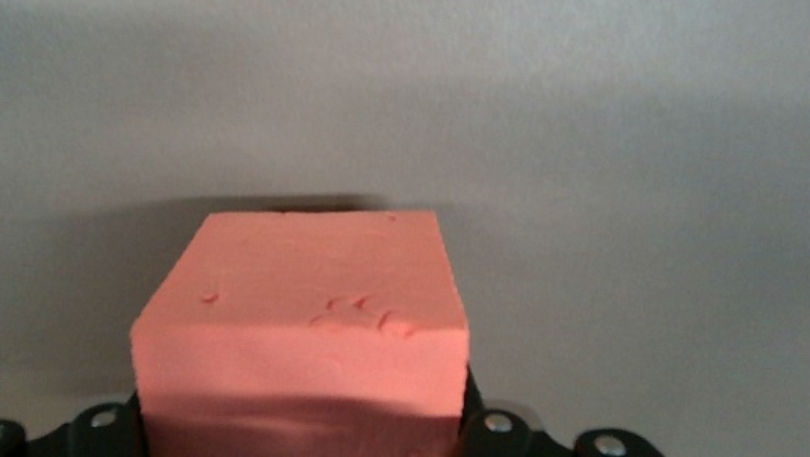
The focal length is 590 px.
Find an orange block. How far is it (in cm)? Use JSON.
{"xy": [299, 342], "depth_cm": 10.5}
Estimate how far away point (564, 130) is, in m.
0.185
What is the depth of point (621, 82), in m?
0.183
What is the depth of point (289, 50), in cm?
17.1
